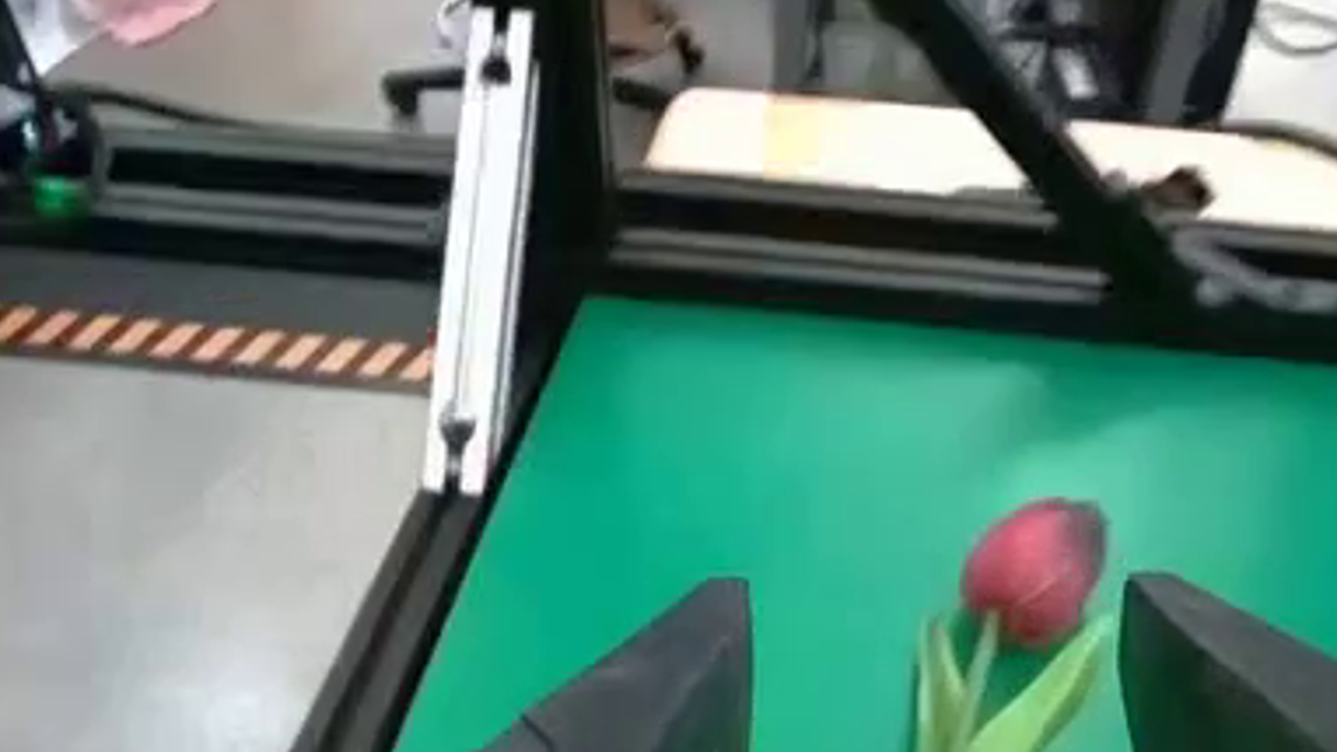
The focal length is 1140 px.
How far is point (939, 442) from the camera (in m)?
0.37
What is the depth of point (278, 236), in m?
0.42
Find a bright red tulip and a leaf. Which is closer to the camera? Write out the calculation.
Bright red tulip: at (1041, 554), depth ≈ 30.5 cm
Leaf: at (1023, 729), depth ≈ 26.3 cm
Compare the depths: 26.3 < 30.5
Closer: leaf
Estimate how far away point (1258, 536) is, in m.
0.35
